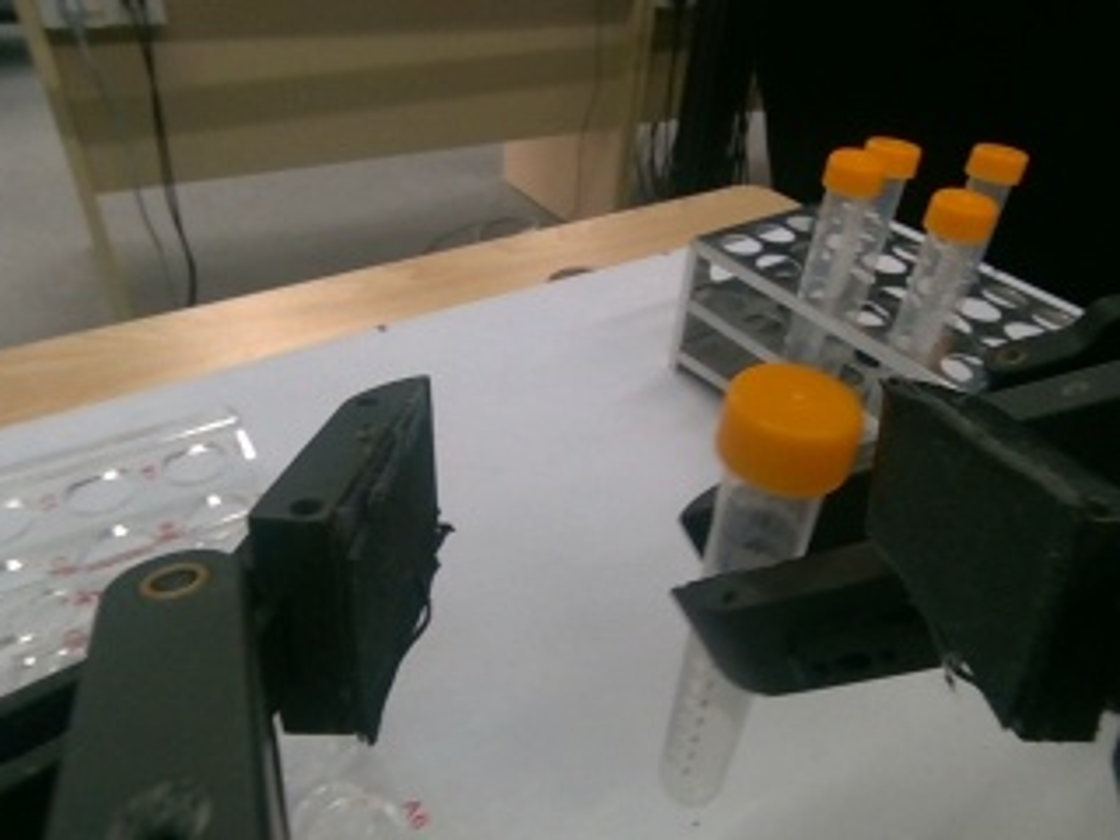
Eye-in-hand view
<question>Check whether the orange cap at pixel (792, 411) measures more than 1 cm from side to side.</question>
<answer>yes</answer>
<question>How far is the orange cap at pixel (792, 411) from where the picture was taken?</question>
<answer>11.5 cm, roughly.</answer>
